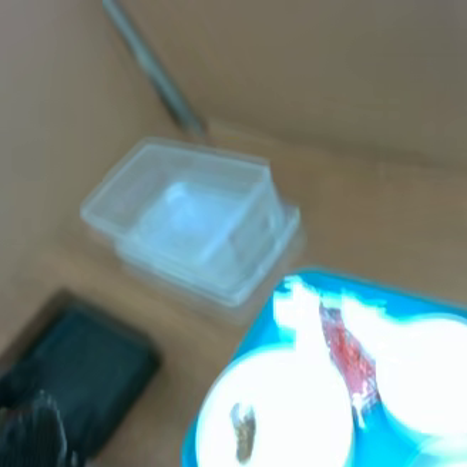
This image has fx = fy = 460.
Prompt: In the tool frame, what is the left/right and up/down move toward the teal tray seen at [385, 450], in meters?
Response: The gripper should go 0.106 meters to the right and 0.312 meters down.

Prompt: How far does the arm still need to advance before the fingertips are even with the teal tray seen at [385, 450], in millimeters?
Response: Approximately 279 millimeters.

